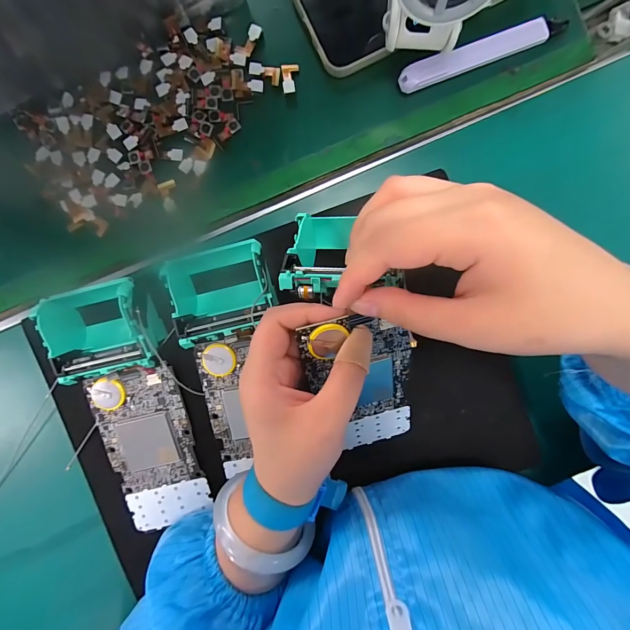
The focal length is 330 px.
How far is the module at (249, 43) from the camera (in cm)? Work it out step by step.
Opposite edges: (257, 24), (241, 54)
Physical size ≈ 2.4 cm
Apparent size = √((257 − 241)² + (54 − 24)²) = 34 px
Distance = focal length × physical size ÷ apparent size = 330 × 2.4 ÷ 34 = 23.3 cm
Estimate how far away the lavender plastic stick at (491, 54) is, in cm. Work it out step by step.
Opposite edges: (397, 84), (566, 21)
Physical size ≈ 13.1 cm
Apparent size = √((566 − 397)² + (84 − 21)²) = 180 px
Distance = focal length × physical size ÷ apparent size = 330 × 13.1 ÷ 180 = 24.0 cm
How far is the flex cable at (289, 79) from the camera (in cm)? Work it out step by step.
Opposite edges: (289, 64), (292, 93)
Physical size ≈ 2.1 cm
Apparent size = √((292 − 289)² + (93 − 64)²) = 29 px
Distance = focal length × physical size ÷ apparent size = 330 × 2.1 ÷ 29 = 23.9 cm
